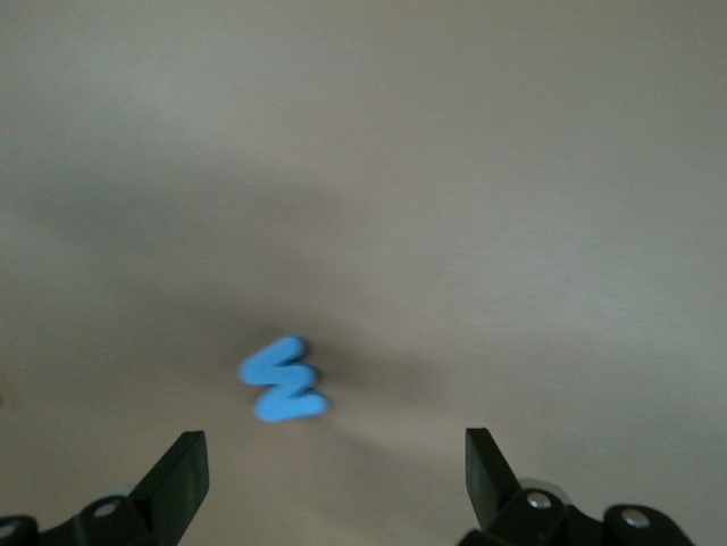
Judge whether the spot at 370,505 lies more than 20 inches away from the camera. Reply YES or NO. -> NO
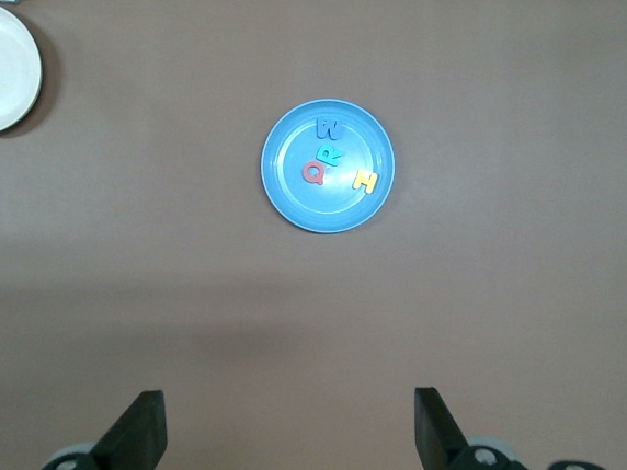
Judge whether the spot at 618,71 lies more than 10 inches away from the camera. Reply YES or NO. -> YES
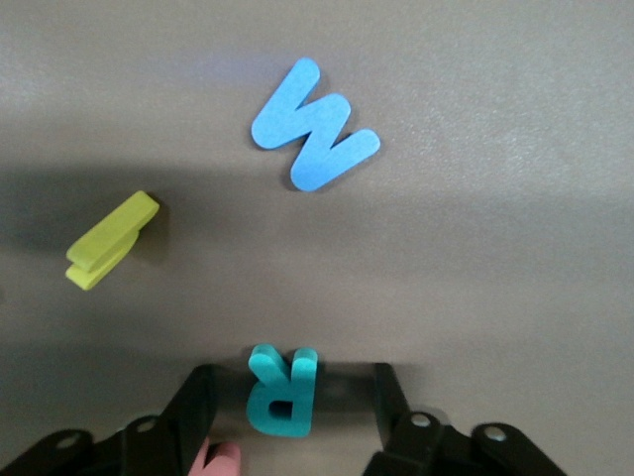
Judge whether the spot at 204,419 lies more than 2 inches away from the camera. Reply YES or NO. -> YES
